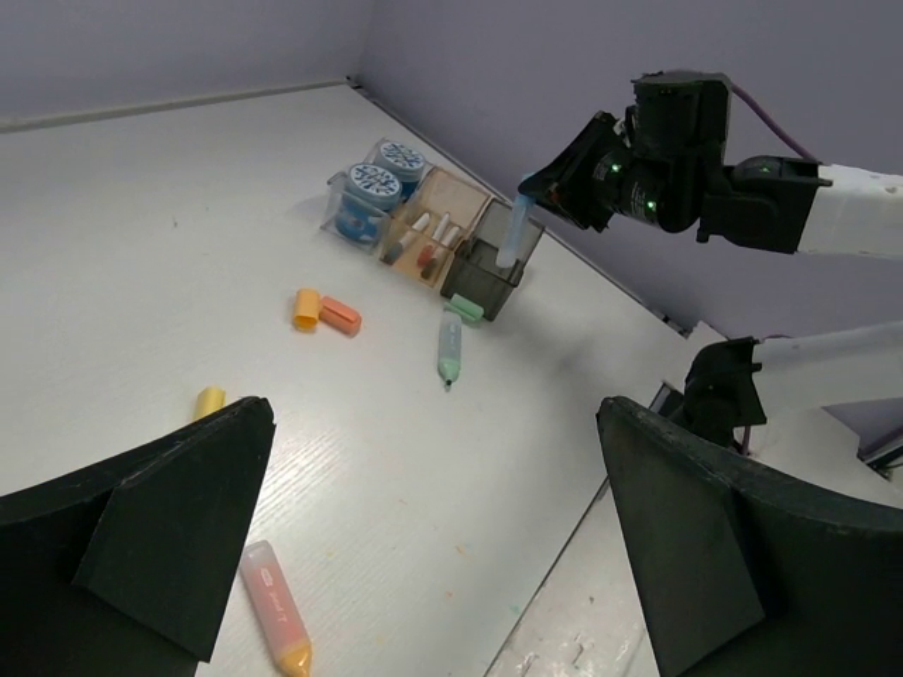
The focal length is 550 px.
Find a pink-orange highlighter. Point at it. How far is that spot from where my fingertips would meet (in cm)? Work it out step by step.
Where the fingertips would meet: pixel (433, 406), depth ≈ 14.9 cm
Pink-orange highlighter: pixel (261, 574), depth ≈ 37.3 cm
Ahead = object depth − fingertip depth = 37.3 − 14.9 = 22.4 cm
Right of the fingertips ≈ -12.6 cm
Down from the fingertips ≈ 13.9 cm
Total distance = √(ahead² + right² + down²) = √(22.4² + (-12.6)² + 13.9²) = 29.2 cm
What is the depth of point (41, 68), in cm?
59.8
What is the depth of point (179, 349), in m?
0.474
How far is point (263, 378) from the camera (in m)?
0.487
